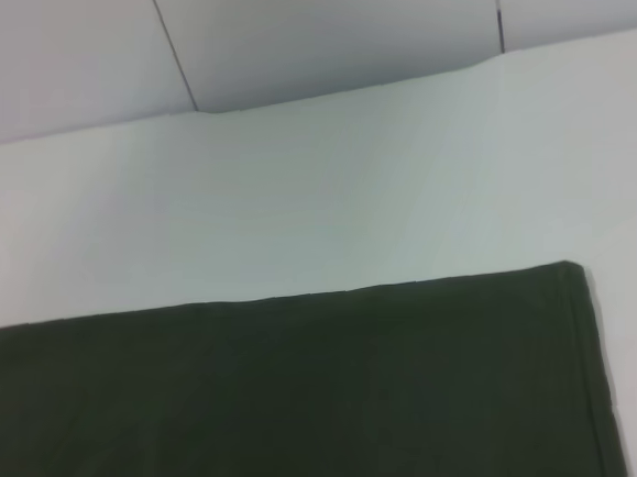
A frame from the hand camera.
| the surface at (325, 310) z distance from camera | 0.483 metres |
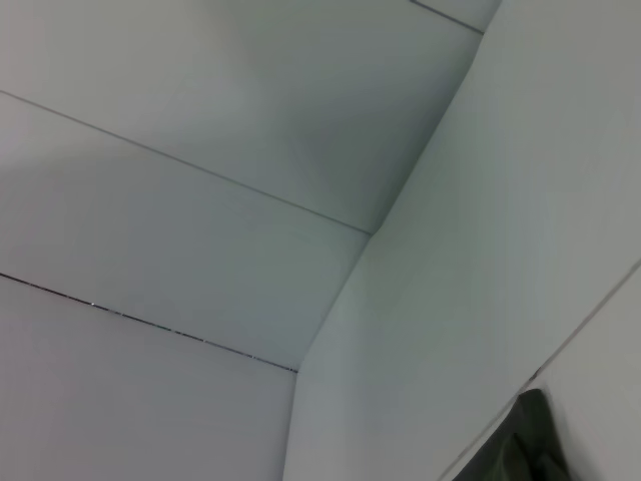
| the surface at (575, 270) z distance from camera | 0.466 metres |
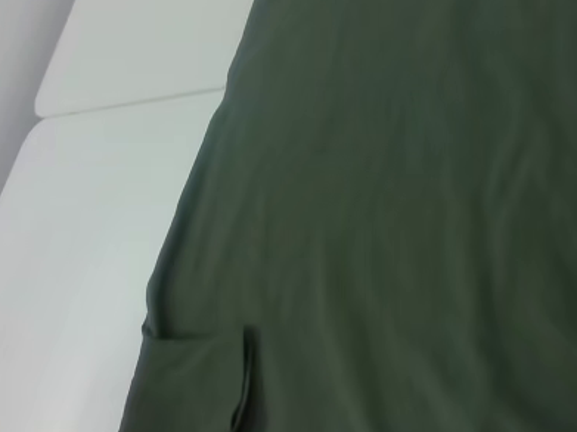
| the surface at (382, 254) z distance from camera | 0.463 metres |
